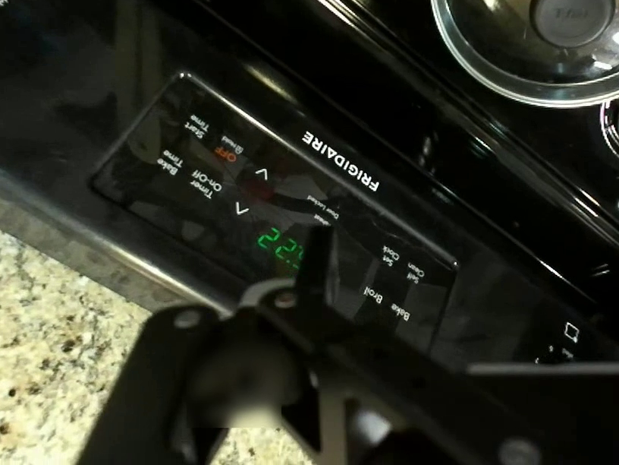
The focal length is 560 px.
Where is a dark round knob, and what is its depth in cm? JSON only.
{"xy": [573, 2], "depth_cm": 36.0}
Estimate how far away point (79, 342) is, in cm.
31.9
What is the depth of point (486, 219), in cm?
48.4
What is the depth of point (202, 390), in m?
0.093
